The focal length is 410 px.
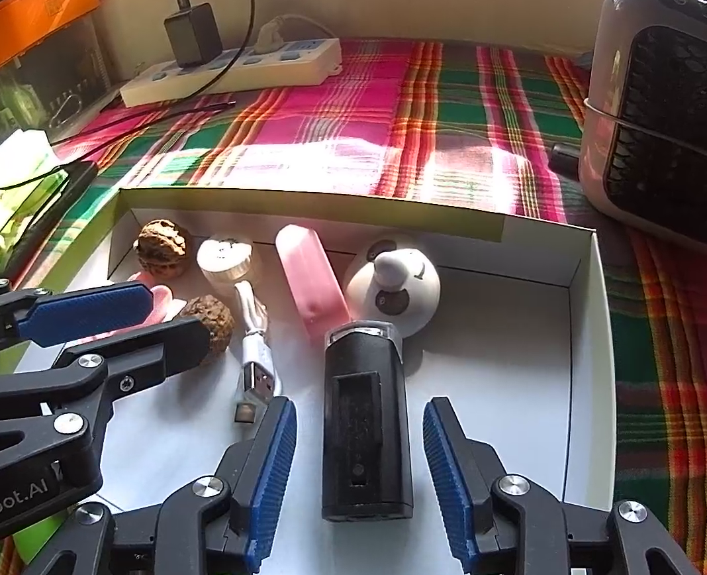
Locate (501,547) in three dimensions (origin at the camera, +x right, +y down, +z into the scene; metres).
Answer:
(0.028, 0.049, 0.062)

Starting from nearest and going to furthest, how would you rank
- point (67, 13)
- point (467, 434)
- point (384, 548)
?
point (384, 548) < point (467, 434) < point (67, 13)

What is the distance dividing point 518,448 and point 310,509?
7.4 centimetres

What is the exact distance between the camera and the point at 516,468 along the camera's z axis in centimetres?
12.0

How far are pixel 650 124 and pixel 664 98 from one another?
15 millimetres

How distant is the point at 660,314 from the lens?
15.1 centimetres

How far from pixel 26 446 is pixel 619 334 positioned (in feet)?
0.67

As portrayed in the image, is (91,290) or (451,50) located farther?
(451,50)

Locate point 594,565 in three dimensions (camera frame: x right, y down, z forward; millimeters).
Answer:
(50, 57, 59)

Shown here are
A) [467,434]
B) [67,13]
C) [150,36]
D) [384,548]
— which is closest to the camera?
[384,548]

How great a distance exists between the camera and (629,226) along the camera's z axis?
185 millimetres

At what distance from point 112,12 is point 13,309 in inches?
21.71

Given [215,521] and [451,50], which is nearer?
[215,521]

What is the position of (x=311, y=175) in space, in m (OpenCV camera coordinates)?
(-0.025, -0.068, 0.239)

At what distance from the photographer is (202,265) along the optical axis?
17.2 centimetres

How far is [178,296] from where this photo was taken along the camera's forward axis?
0.19 meters

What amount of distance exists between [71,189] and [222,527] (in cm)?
30.8

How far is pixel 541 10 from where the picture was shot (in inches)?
13.21

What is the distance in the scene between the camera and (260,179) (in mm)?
243

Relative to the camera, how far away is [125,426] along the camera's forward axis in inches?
5.73

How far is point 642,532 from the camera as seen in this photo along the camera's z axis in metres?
0.05

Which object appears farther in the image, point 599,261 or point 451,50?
point 451,50

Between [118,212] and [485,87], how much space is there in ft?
0.98
